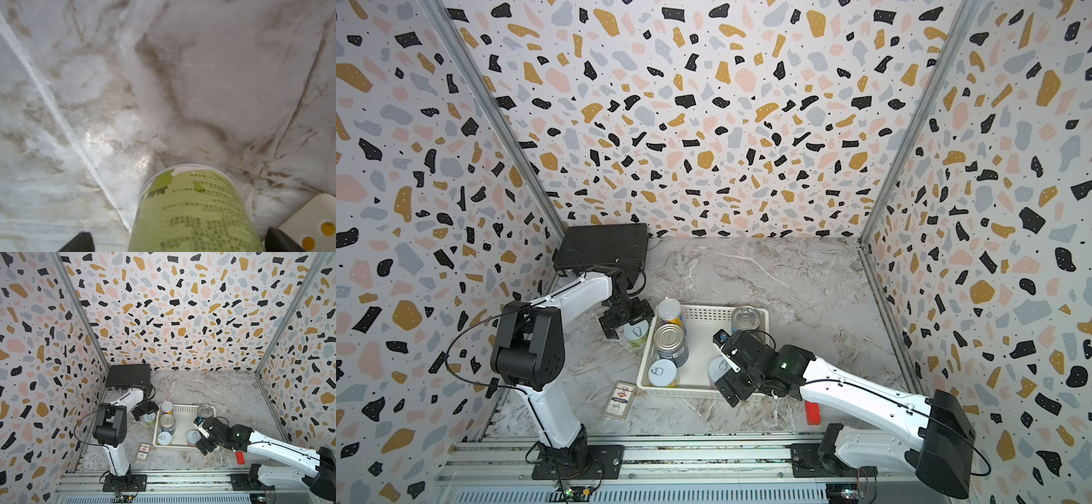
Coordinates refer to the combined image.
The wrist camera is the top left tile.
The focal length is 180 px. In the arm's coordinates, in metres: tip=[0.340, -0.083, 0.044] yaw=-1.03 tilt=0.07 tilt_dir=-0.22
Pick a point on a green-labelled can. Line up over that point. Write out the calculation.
Green-labelled can: at (192, 229)
Spot straight below the gripper: (177, 194)
Offset right in the image ≈ 0.004 m
Offset up in the image ≈ 0.028 m (measured in the arm's xy plane; from this camera angle, the point appears below the landing spot)
Image right, in the arm's axes = (cos(yaw), sin(yaw)) = (cos(-1.03), sin(-1.03)) = (0.515, -0.857)
Image up, in the arm's axes = (-sin(yaw), cos(yaw)) = (0.857, 0.515)
Move = offset right · image right + offset up · image up = 0.004 · (0.515, -0.857) + 0.028 · (0.857, 0.515) = (0.026, 0.011) m
New position = tip + move = (0.340, -0.083) + (0.026, 0.011) = (0.366, -0.072) m
Distance to move = √(0.026² + 0.011²) = 0.028 m
Lined up before the move (within 0.02 m)? 0.028 ≥ 0.02, so no
